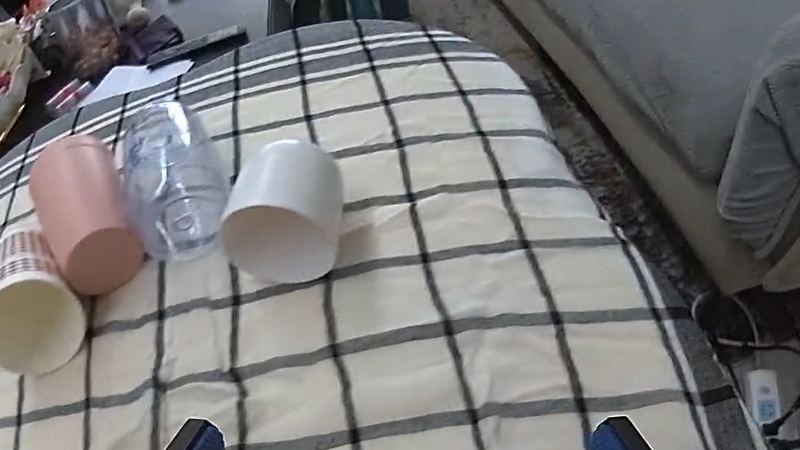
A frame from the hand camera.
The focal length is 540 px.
Operator: Would moving the gripper leftward in the image take it from the white cup at (280, 224) toward the pink cup at (74, 185)?
Robot: Yes.
Operator: To put the pink cup at (74, 185) at the image centre by turning the camera, should the camera turn left or right?
Robot: Left.
